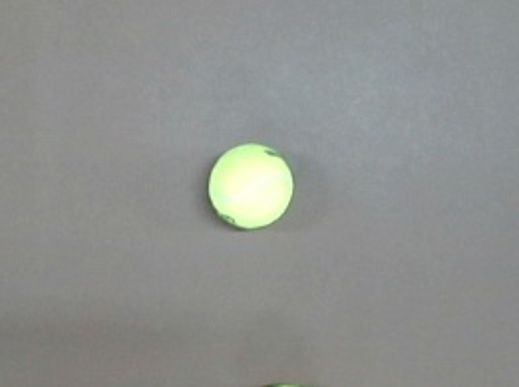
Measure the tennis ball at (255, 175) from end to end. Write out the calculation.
True span ~ 6.5 cm
Endpoints: (232, 222), (270, 148)
Span in pixels = sqrt((270 - 232)**2 + (222 - 148)**2) = 83 px
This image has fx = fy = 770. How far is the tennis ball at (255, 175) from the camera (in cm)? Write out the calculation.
Distance from the camera = focal length * true span / span in pixels = 770 * 6.5 / 83 = 60.3 cm
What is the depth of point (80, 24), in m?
0.640
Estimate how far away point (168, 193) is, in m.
0.658
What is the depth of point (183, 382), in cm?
68.0
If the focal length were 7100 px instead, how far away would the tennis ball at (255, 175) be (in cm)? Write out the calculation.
Distance from the camera = focal length * true span / span in pixels = 7100 * 6.5 / 83 = 556.0 cm
